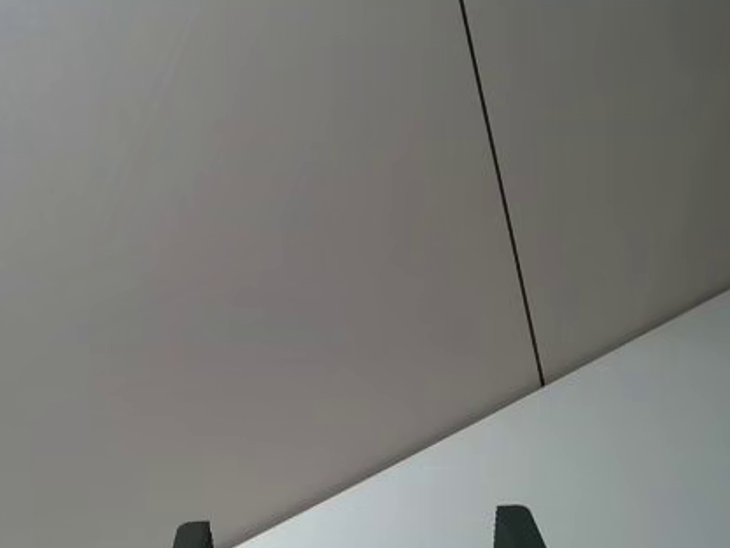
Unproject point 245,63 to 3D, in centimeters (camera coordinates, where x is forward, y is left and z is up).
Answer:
(52.6, 9.1, 15.9)

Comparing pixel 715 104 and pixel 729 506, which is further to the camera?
pixel 715 104

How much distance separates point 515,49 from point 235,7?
0.256 metres

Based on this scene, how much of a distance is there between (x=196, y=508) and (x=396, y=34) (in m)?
0.424

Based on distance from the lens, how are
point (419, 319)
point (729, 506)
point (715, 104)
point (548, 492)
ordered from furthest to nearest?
point (715, 104) > point (419, 319) > point (548, 492) > point (729, 506)

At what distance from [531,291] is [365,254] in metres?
0.183

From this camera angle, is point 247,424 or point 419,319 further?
point 419,319

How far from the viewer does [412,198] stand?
603 millimetres

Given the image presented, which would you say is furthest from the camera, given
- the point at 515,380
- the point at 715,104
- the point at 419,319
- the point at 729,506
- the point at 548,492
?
the point at 715,104

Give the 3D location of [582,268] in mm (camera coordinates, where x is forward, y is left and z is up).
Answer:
(699, -214, 5)

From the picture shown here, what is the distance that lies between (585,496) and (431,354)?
0.589 feet

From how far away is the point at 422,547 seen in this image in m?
0.511

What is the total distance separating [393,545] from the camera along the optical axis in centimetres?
52.1

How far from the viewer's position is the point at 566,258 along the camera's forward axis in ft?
2.256

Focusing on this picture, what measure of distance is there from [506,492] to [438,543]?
74mm

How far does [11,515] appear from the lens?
48.6cm

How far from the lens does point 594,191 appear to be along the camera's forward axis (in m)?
0.691

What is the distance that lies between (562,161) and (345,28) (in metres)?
0.247

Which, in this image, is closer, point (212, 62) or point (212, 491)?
point (212, 62)

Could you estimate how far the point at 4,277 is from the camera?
46.8 cm

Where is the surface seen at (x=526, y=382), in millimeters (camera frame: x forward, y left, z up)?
(688, -158, -107)

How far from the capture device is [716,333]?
704 mm

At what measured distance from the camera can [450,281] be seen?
2.074 ft
